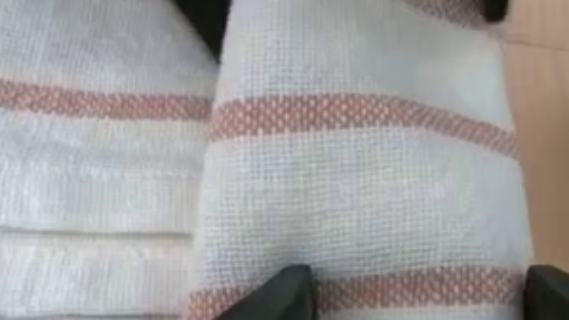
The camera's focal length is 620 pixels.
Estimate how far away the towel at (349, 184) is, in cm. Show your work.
Real size ~ 6.2 cm
Edge pixels: (202, 177), (523, 194)
Size in the image = sqrt((523 - 202)**2 + (194 - 177)**2) = 321 px
Depth = focal length * real size / size in the image = 620 * 6.2 / 321 = 12.0 cm
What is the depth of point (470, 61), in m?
0.131
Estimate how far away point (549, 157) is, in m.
0.173
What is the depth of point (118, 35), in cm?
15.1
